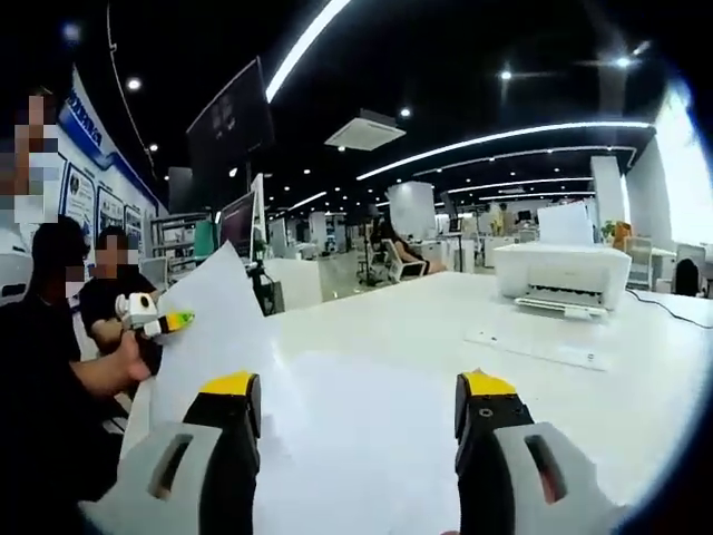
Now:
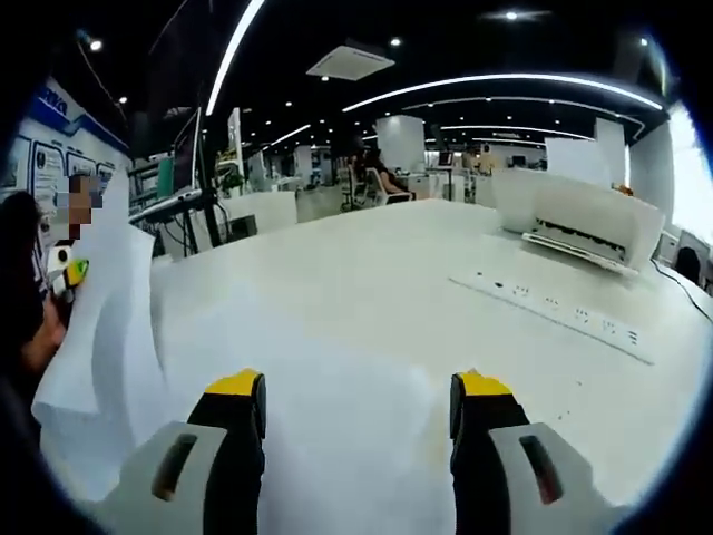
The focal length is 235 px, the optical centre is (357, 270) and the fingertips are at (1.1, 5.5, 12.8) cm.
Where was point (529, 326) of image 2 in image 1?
[524, 365]
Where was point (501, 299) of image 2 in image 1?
[499, 348]
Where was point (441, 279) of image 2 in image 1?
[450, 338]
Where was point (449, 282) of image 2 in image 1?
[456, 340]
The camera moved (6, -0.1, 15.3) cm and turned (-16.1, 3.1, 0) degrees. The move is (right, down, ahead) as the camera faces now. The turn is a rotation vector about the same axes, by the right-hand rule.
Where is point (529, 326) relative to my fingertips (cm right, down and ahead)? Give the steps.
In image 1: (524, 365)
Lens distortion: too large to triangulate
Depth ≈ 17.3 cm
Right of the camera ≈ 16.3 cm
Down from the camera ≈ 5.2 cm
From the fingertips = (right, down, depth) - fingertips = (16.3, 5.2, 17.3) - (1.1, 5.5, 12.8) = (15.2, -0.3, 4.5) cm
Is that point where the fingertips would close? no
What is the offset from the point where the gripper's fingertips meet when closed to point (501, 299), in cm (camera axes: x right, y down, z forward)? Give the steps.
In image 1: (499, 348)
Lens distortion: too large to triangulate
Depth ≈ 22.1 cm
Right of the camera ≈ 15.9 cm
Down from the camera ≈ 3.2 cm
From the fingertips = (right, down, depth) - fingertips = (15.9, 3.2, 22.1) - (1.1, 5.5, 12.8) = (14.8, -2.3, 9.3) cm
Is that point where the fingertips would close? no
